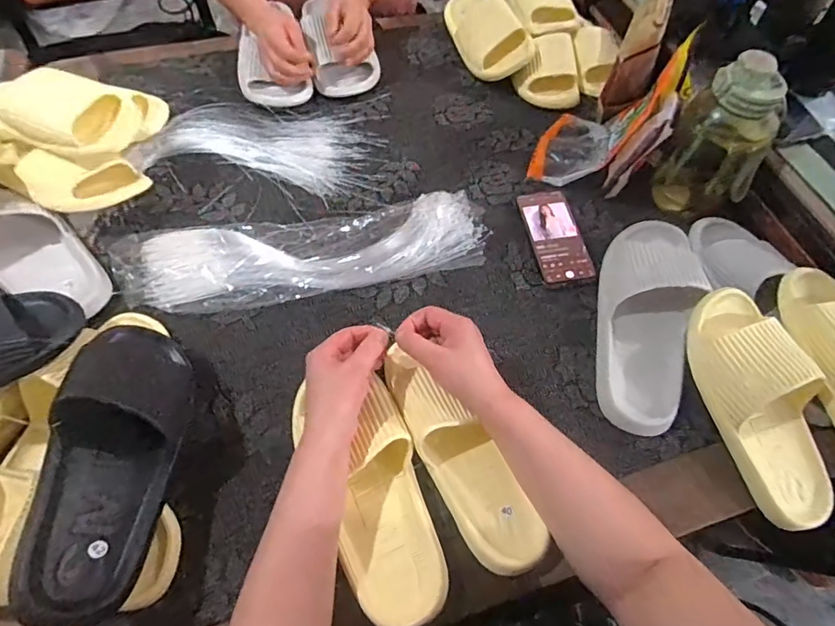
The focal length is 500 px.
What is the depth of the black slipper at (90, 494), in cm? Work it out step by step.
Opposite edges: (146, 328), (55, 625)
Physical size parallel to the image plane ≈ 28.7 cm
Size in the image = √((146 - 55)² + (625 - 328)²) = 311 px
Depth = focal length · physical size / size in the image = 500 · 28.7 / 311 = 46.1 cm
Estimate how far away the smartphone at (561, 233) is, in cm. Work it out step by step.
Opposite edges: (542, 191), (573, 282)
Physical size parallel to the image plane ≈ 13.3 cm
Size in the image = √((573 - 542)² + (282 - 191)²) = 96 px
Depth = focal length · physical size / size in the image = 500 · 13.3 / 96 = 69.3 cm
